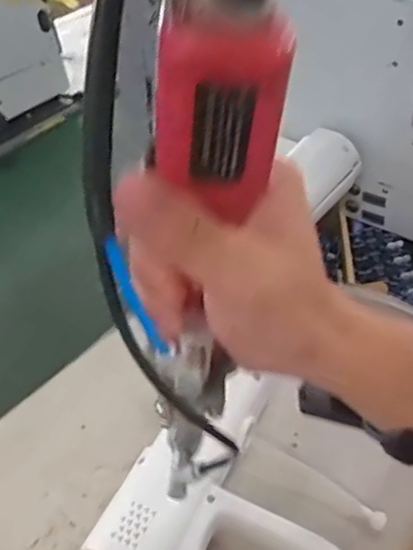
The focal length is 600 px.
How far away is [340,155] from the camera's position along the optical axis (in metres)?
0.612

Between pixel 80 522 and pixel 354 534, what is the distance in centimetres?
21.5

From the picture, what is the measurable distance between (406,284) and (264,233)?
0.450m

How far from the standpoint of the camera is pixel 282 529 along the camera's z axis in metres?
0.417

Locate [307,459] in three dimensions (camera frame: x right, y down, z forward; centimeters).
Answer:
(8.3, 14.9, 48.2)

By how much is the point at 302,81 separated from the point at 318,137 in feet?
0.214

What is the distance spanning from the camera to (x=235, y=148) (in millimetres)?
190

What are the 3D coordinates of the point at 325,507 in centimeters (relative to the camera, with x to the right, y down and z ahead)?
(9.6, 18.5, 47.5)

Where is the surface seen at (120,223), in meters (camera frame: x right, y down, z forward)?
(-0.027, -0.017, 0.193)

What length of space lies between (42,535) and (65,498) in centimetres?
3.1

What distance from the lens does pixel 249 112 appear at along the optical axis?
181 mm

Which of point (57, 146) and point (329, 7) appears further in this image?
point (57, 146)

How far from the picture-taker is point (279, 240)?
8.57 inches

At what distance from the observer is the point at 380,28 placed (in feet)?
1.787

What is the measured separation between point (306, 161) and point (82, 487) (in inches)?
15.10

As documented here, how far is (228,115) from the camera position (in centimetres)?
18.1

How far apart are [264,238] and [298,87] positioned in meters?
0.476

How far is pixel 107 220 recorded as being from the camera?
19.2 centimetres

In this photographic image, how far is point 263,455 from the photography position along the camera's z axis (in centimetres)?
49.2
